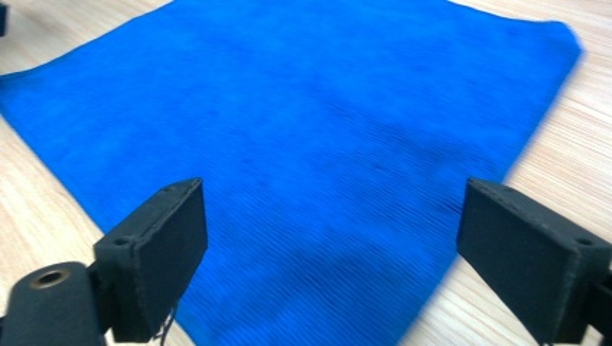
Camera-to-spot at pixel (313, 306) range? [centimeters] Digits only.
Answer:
13.2
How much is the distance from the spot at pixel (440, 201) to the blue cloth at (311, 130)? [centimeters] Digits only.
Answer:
8.2
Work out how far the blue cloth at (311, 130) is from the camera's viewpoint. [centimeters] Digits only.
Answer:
18.9
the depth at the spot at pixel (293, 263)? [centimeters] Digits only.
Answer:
14.3
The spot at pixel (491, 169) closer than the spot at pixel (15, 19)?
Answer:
yes
